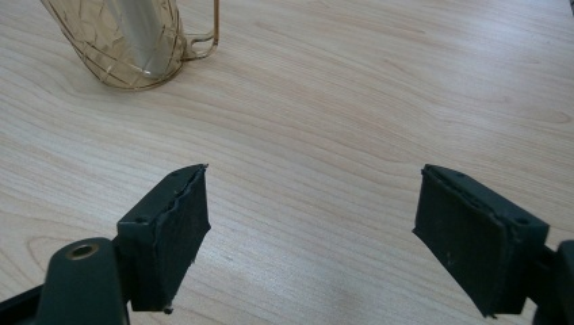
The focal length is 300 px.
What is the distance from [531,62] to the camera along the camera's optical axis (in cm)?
24.9

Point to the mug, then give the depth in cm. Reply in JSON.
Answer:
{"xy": [131, 44], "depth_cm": 18.0}

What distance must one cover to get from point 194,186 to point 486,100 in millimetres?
230

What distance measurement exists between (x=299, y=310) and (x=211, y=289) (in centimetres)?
4.3

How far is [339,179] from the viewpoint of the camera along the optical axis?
0.578 ft

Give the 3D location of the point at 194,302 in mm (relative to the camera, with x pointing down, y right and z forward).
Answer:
(65, -43, 136)

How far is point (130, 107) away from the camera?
0.654 ft

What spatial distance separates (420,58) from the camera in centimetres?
24.4

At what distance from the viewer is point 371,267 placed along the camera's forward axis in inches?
5.85

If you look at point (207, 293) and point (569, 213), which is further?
point (569, 213)

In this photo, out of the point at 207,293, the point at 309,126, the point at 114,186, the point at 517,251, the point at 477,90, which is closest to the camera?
the point at 517,251

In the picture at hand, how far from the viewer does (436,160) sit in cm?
18.7

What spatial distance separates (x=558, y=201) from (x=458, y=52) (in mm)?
142

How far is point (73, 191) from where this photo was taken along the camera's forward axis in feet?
0.54

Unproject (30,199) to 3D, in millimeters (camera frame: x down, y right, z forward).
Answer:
(21, -140, 159)

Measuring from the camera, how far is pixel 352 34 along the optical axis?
258 mm

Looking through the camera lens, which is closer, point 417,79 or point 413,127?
point 413,127

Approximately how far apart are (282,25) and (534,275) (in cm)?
25.2
